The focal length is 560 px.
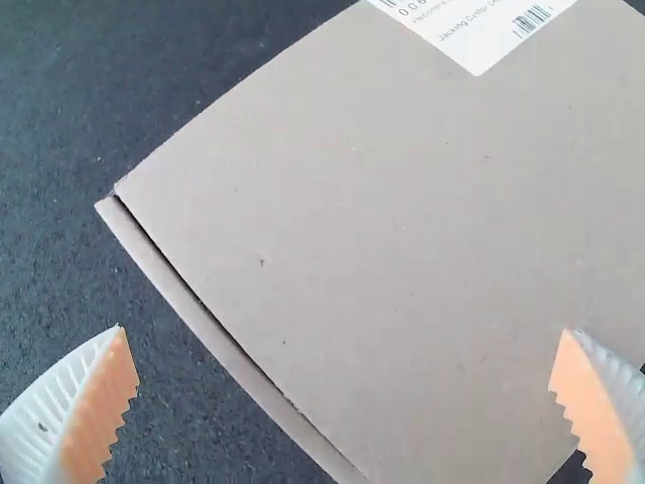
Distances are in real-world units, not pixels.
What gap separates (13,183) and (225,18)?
0.446 ft

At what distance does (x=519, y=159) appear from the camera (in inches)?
5.54

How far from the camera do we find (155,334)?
0.213 meters

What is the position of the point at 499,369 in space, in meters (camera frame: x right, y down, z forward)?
(0.037, 0.028, 0.127)

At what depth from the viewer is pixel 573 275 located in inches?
5.26

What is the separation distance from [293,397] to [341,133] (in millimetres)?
67

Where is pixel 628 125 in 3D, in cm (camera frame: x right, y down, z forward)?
(8.6, -3.9, 14.6)

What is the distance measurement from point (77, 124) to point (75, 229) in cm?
5.4

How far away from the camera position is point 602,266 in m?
0.135

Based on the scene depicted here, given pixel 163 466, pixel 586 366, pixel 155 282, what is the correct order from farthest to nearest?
pixel 163 466 > pixel 155 282 > pixel 586 366

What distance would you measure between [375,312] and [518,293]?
0.036m

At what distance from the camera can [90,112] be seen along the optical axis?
0.237 metres

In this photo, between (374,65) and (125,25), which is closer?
(374,65)

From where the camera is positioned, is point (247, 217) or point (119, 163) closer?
point (247, 217)

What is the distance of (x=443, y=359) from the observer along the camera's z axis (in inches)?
5.02

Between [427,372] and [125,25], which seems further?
[125,25]

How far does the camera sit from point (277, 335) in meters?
0.127

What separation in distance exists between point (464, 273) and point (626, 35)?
0.108 metres

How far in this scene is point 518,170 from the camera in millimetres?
140

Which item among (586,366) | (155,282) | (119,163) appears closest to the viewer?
(586,366)

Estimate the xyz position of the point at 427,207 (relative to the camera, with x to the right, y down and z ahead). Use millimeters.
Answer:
(20, -11, 136)

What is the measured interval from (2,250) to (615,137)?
258 millimetres

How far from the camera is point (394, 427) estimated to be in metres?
0.123
